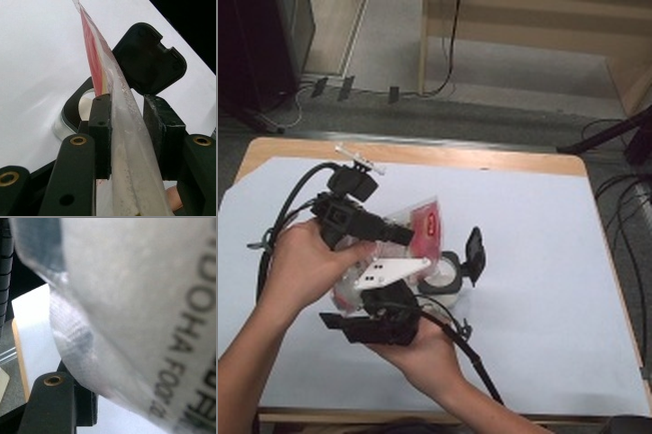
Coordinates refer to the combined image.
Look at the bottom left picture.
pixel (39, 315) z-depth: 34 cm.
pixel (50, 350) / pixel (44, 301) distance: 10 cm.
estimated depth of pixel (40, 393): 8 cm.
